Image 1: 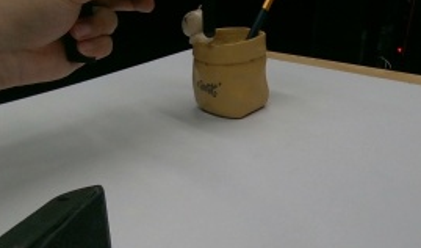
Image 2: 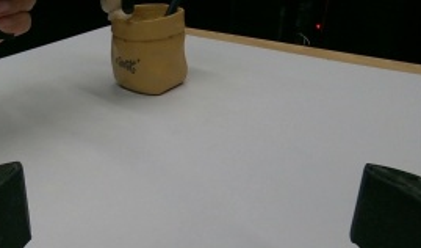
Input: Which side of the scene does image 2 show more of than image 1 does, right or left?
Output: right
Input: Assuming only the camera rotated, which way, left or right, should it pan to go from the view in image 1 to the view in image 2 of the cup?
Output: right
